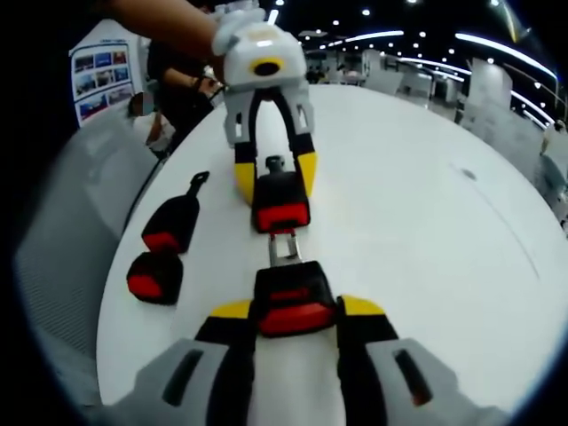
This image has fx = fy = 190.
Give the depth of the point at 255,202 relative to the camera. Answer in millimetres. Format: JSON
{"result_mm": 167}
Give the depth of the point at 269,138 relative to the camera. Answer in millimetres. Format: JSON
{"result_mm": 356}
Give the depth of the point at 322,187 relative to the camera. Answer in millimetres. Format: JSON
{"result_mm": 220}
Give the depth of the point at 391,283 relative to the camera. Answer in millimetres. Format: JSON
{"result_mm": 127}
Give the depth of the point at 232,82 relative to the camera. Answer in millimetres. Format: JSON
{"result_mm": 128}
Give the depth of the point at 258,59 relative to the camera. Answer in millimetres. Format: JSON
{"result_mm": 110}
